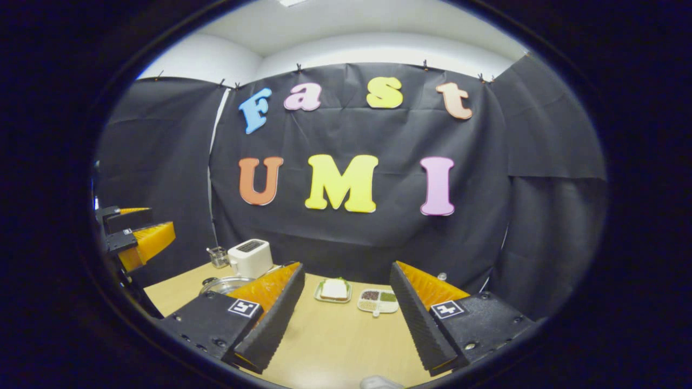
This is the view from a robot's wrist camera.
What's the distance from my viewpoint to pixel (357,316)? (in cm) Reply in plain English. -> In camera coordinates, pixel (357,316) has a depth of 48.9cm.
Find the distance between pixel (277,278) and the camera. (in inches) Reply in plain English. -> From the lens, pixel (277,278) is about 4.3in away.
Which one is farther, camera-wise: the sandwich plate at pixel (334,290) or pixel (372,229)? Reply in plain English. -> Comparing how far the sandwich plate at pixel (334,290) and pixel (372,229) are from the camera, the farther is pixel (372,229).
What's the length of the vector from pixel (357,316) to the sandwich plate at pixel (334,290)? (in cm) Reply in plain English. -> The estimated distance from the sandwich plate at pixel (334,290) to pixel (357,316) is 15.6cm.
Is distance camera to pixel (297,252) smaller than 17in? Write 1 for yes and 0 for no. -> 0
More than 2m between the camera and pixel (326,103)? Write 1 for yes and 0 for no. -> 0
